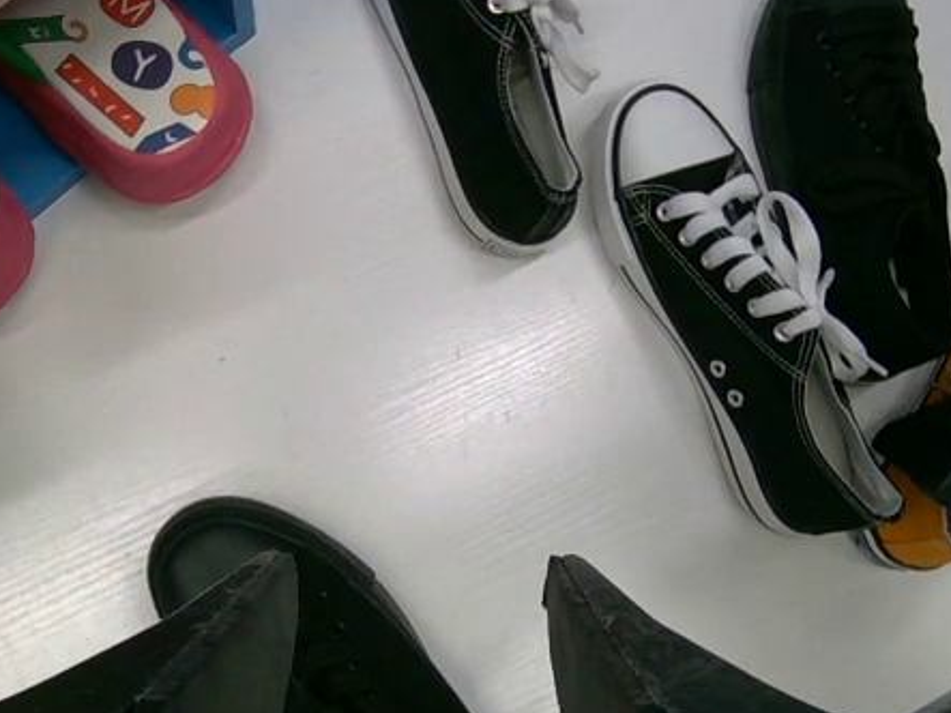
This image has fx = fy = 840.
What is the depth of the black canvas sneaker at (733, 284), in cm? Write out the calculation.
Physical size ≈ 24.4 cm
Edges: (631, 92), (863, 526)
Size in the image = √((863 − 631)² + (526 − 92)²) = 492 px
Distance from the camera = focal length × physical size ÷ size in the image = 840 × 24.4 ÷ 492 = 41.7 cm
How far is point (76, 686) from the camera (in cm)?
8.8
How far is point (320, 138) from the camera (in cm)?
43.7
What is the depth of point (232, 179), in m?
0.43
